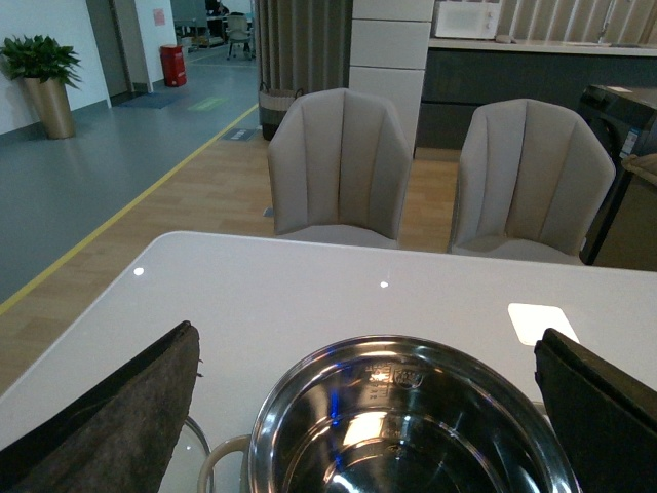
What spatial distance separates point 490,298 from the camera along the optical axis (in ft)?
2.262

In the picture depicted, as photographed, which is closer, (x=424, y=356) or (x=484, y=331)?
(x=424, y=356)

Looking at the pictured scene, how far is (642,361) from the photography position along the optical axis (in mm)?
570

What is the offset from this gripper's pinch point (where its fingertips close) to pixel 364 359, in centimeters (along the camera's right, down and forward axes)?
(2.7, 8.1, 28.4)

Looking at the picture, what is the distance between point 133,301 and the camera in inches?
26.72

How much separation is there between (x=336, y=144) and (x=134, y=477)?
4.618 feet

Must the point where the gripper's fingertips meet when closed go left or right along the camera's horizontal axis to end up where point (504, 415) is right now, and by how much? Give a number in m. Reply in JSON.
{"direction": "right", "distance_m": 0.142}

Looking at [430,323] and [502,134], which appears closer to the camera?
[430,323]

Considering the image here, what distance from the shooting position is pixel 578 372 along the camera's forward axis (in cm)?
8.4

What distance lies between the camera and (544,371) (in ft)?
0.316

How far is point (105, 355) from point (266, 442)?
36.9 centimetres

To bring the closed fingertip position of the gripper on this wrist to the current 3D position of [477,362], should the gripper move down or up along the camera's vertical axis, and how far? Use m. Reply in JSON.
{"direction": "down", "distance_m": 0.081}

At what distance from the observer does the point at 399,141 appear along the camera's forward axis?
130.7cm

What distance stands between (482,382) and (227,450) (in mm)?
225

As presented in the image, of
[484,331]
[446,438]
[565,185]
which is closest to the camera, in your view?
[446,438]

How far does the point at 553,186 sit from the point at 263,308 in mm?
1116

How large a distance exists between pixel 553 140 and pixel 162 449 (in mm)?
1458

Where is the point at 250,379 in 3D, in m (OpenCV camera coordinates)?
(-0.099, 0.166, 0.533)

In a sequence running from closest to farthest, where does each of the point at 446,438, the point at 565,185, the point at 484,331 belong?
the point at 446,438
the point at 484,331
the point at 565,185

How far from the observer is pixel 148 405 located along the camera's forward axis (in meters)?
0.077

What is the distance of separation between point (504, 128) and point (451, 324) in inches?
35.74

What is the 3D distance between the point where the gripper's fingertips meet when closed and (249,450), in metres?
0.247

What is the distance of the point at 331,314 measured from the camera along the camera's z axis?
65.2 centimetres

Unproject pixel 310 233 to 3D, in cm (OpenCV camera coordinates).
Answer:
(-6.0, -6.5, 148.9)

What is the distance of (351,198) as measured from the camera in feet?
4.897

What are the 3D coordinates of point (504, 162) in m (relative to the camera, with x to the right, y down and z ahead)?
(0.579, -0.290, 1.331)

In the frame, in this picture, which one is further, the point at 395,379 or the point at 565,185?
the point at 565,185
